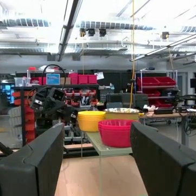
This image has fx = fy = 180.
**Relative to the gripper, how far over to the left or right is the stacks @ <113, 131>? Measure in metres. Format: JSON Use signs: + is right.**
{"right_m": 0.079}

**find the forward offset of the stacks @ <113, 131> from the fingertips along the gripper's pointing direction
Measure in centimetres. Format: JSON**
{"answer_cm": 29.8}

